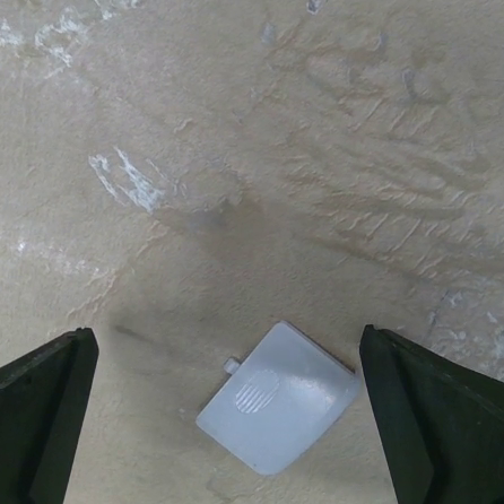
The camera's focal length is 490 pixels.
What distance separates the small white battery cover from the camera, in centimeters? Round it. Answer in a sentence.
The range from the camera to the small white battery cover is 16 centimeters.
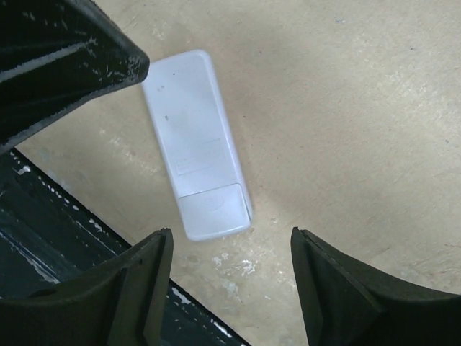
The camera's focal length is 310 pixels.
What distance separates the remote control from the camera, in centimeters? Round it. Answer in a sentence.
The range from the camera to the remote control is 23 centimeters.
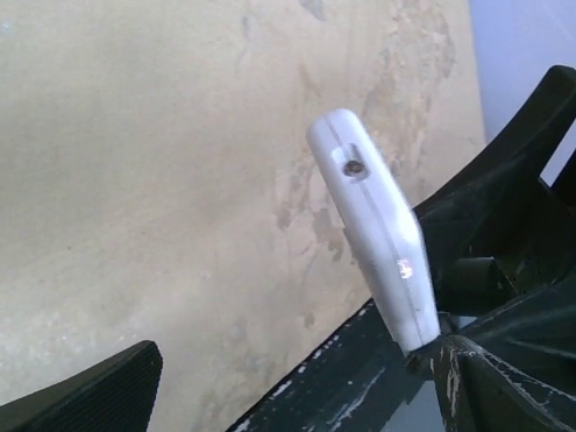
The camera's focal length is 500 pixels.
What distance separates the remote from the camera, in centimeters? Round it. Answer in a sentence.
The range from the camera to the remote is 13 centimeters.
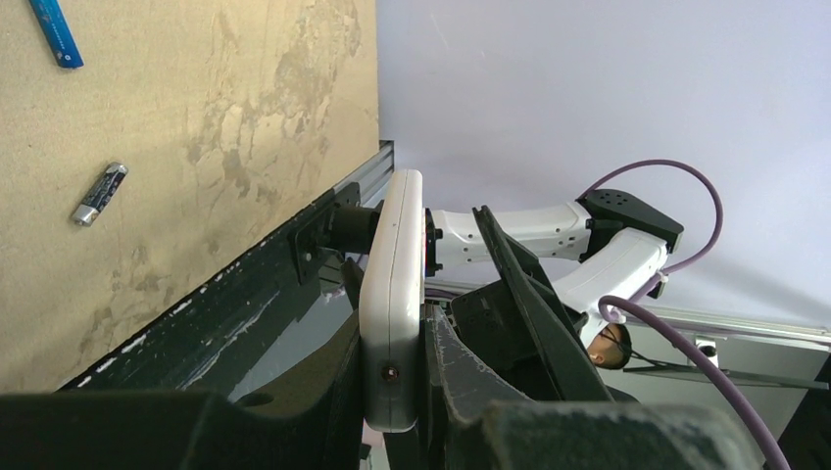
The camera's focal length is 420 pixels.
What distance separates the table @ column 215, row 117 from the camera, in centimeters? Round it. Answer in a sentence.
The range from the camera to the table is 34 centimeters.
